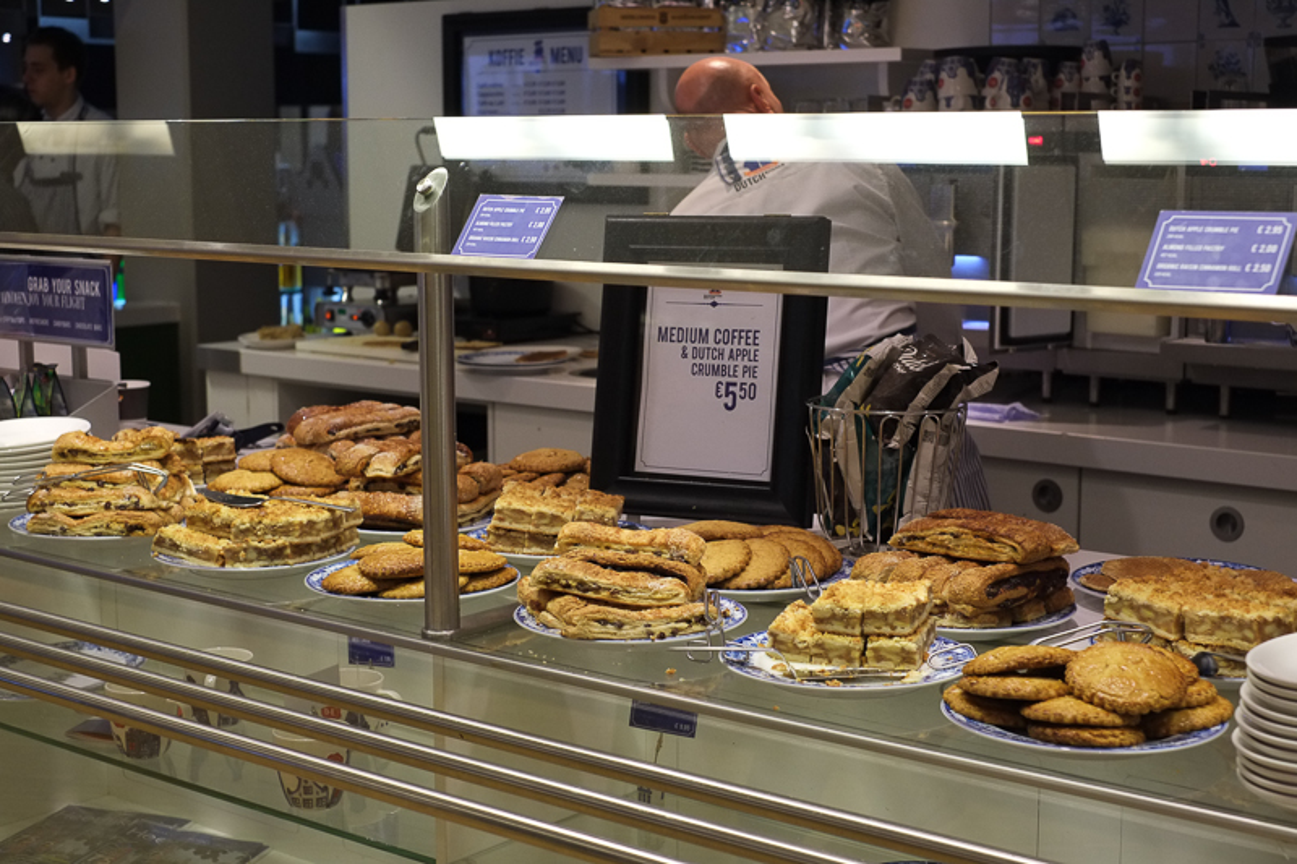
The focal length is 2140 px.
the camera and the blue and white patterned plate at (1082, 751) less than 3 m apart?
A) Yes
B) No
A)
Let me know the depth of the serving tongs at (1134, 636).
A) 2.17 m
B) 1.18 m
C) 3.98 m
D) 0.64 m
A)
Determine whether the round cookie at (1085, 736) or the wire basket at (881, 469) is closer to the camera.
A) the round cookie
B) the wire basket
A)
